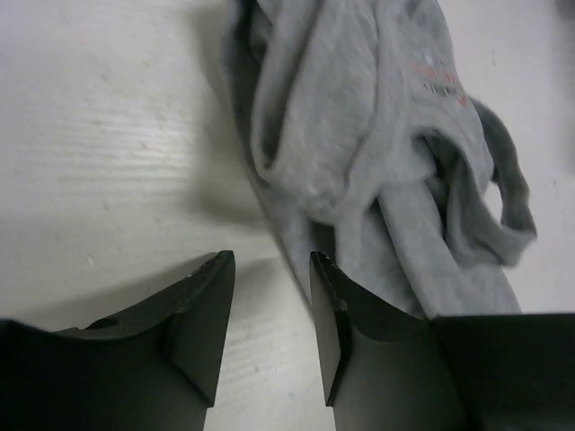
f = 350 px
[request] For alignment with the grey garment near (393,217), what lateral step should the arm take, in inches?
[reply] right 2.2 in
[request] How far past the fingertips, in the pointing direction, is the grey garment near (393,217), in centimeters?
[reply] 1.8 cm
